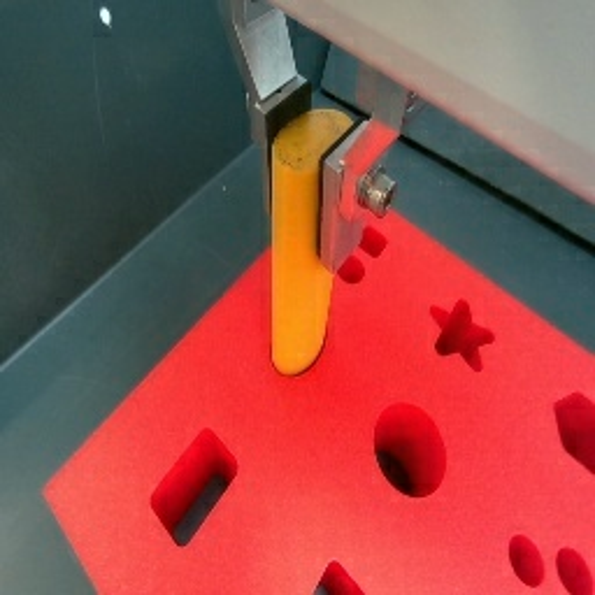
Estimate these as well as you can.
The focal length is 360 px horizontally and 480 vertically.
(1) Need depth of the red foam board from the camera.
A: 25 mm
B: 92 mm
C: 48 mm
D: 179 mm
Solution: D
